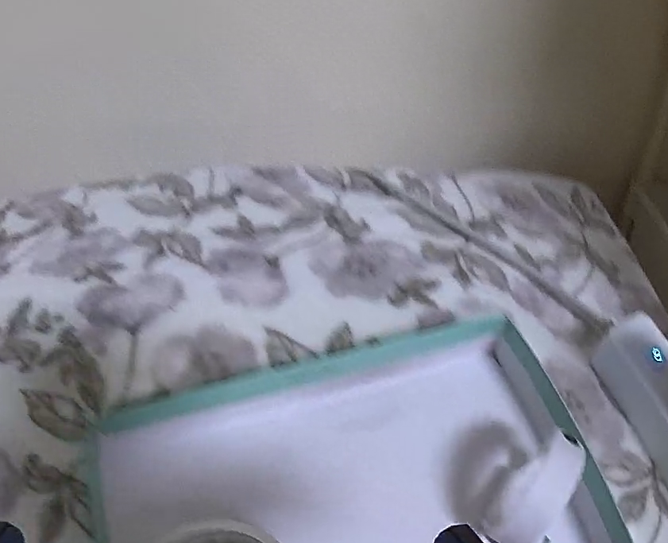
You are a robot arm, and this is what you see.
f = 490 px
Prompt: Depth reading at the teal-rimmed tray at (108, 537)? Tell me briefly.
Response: Looks like 17.3 cm.

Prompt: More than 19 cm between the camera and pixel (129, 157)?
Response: Yes

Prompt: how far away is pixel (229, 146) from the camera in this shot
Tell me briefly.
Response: Close to 40.8 cm.

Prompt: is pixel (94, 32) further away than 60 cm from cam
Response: No

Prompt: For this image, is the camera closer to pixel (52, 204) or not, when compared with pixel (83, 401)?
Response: No

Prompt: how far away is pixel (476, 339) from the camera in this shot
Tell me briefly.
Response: 26.8 cm.

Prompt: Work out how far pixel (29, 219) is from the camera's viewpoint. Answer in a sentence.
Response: It's roughly 36.7 cm from the lens.

